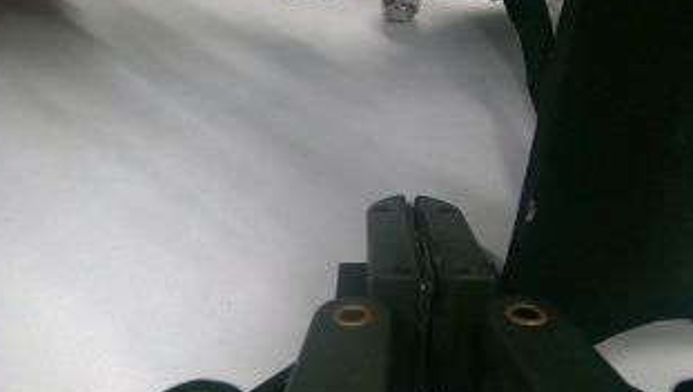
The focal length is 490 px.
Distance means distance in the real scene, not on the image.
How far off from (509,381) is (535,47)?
10.6 centimetres

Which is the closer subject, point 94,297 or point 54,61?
point 94,297

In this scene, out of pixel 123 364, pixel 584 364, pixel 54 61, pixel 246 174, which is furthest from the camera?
pixel 54 61

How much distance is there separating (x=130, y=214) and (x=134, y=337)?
33mm

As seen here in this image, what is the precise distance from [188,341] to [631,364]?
0.300ft

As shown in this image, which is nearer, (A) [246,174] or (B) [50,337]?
(B) [50,337]

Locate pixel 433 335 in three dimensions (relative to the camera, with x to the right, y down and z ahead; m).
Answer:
(0.013, 0.021, 0.074)

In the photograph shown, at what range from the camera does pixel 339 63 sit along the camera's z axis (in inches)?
6.04

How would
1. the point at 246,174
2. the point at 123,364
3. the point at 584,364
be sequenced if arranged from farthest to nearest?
the point at 246,174 > the point at 123,364 > the point at 584,364

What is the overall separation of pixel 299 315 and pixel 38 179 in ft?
0.28

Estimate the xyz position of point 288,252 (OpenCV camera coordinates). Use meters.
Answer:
(-0.014, 0.014, 0.118)

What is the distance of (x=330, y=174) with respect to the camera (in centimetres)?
13.0

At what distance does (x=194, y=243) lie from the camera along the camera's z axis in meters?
0.12

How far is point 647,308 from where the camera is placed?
0.285ft

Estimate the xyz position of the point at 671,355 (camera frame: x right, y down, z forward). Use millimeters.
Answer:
(67, 33, 96)

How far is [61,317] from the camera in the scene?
0.371 feet

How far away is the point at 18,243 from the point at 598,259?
13.3 centimetres

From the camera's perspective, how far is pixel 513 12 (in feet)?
0.45

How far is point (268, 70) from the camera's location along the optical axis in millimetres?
154

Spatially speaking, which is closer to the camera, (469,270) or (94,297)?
(469,270)

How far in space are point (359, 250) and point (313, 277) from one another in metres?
0.01

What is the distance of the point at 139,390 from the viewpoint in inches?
4.05

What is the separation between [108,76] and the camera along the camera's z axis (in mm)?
156
